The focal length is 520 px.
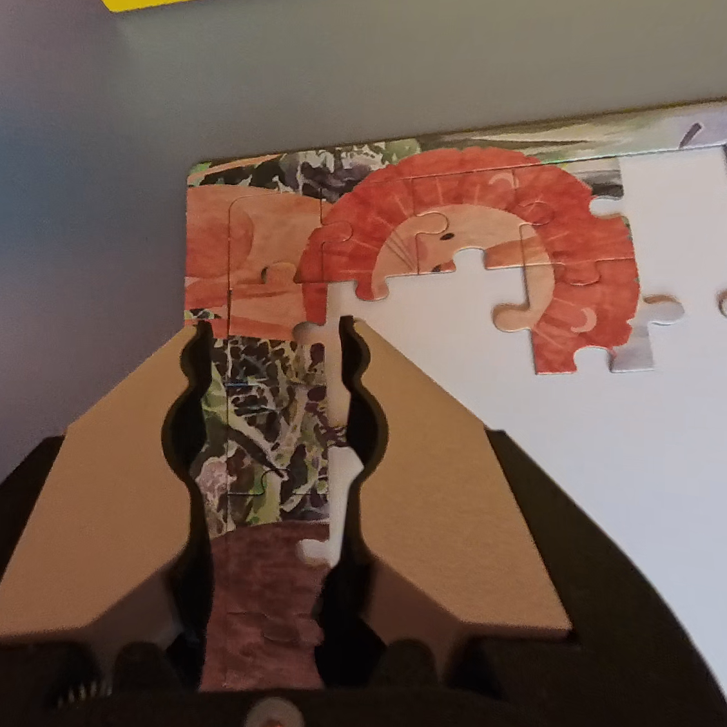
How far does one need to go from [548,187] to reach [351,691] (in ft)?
0.53

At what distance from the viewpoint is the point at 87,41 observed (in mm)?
195

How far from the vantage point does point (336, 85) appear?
0.615 feet

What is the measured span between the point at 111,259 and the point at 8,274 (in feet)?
0.13

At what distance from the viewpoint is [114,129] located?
0.19m

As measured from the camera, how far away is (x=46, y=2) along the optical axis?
0.655 feet

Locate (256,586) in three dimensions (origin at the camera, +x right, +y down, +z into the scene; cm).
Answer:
(-3.3, 6.7, 15.1)

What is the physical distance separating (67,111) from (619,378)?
0.707 ft

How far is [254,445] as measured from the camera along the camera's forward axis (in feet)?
0.52

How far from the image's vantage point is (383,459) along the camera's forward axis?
0.292ft

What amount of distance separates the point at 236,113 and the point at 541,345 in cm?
13.3

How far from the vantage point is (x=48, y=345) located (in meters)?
0.17

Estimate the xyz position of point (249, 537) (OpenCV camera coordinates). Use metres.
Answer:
(-0.036, 0.053, 0.154)

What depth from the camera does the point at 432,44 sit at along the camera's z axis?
190 millimetres

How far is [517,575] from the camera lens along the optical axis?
0.07m

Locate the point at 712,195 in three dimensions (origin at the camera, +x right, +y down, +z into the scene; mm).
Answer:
(102, -50, 175)
